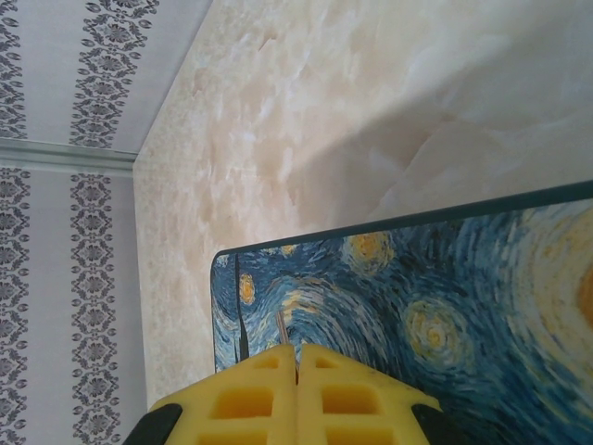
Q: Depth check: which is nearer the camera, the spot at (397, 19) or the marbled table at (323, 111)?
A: the spot at (397, 19)
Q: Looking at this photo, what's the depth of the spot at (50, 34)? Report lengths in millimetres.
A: 437 mm
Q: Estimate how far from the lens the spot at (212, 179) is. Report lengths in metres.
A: 0.370 m
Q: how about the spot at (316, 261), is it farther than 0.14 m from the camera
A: no
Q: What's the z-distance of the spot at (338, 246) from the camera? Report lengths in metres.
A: 0.105 m
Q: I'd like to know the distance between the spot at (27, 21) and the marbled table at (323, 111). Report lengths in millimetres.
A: 416 mm
